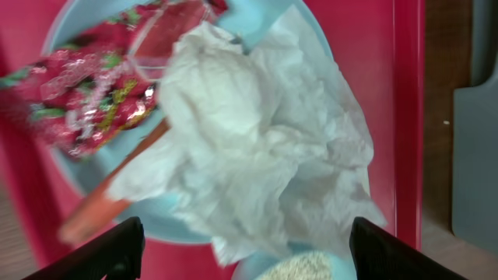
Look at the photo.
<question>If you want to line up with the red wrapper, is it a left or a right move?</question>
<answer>left</answer>
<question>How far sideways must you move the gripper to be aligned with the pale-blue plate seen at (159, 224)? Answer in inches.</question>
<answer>2.3 inches to the left</answer>
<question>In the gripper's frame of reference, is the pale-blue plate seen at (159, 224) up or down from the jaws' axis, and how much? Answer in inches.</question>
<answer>2.1 inches down</answer>
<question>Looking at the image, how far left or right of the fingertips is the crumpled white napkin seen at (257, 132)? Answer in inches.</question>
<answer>0.2 inches to the right</answer>
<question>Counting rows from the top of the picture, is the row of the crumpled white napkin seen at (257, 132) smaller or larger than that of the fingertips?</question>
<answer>smaller</answer>
